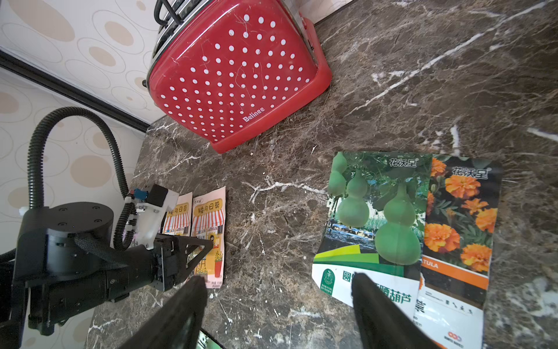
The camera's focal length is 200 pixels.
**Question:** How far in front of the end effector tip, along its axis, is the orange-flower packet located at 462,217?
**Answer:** 9.5 cm

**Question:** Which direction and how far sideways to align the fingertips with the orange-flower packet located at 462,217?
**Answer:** 18.3 cm to the right

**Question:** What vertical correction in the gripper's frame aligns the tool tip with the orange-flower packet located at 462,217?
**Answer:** 3.6 cm down

